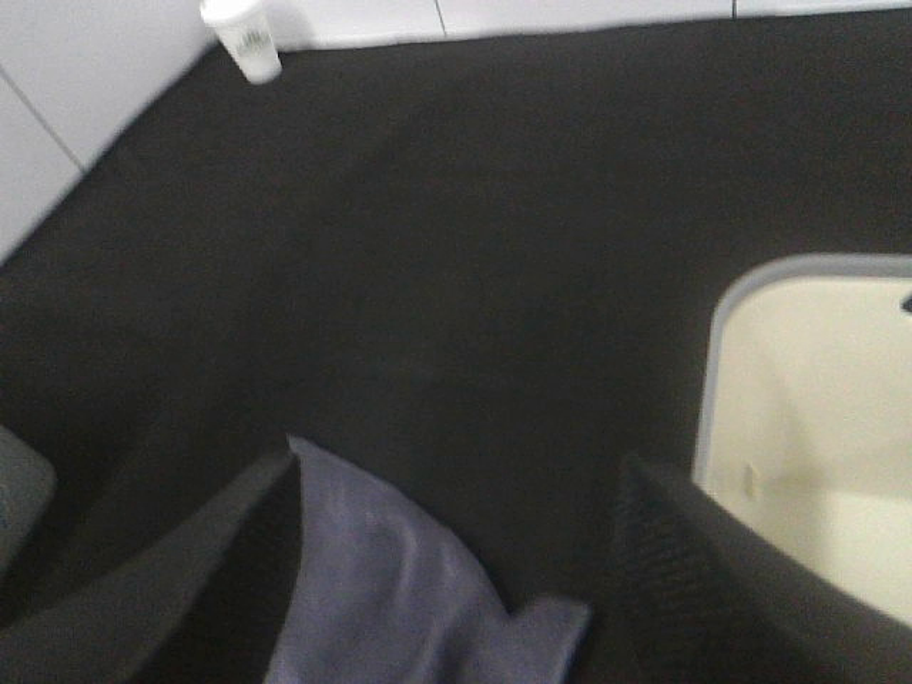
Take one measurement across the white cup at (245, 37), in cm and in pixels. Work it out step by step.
Real size ~ 5.9 cm
Endpoints: (223, 44), (270, 30)
Apparent size = sqrt((270 - 223)**2 + (44 - 30)**2) = 49 px
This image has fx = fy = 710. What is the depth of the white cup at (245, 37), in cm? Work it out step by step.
Depth = focal length * real size / apparent size = 710 * 5.9 / 49 = 85.5 cm
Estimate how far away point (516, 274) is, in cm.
60.5
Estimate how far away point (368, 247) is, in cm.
67.2
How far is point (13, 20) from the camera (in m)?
0.77
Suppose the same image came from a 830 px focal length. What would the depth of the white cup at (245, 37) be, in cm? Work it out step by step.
Depth = focal length * real size / apparent size = 830 * 5.9 / 49 = 99.9 cm
